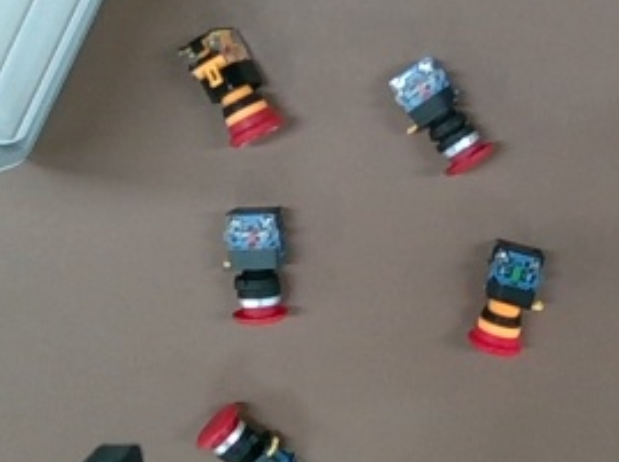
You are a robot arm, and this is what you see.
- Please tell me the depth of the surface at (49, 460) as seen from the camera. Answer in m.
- 0.711 meters
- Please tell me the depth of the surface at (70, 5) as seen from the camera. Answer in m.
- 0.594 meters
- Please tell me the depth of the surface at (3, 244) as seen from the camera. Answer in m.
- 0.676 meters
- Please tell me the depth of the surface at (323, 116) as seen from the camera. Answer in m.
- 0.621 meters
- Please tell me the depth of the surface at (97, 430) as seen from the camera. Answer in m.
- 0.700 meters
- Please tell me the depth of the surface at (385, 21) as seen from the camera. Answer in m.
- 0.599 meters
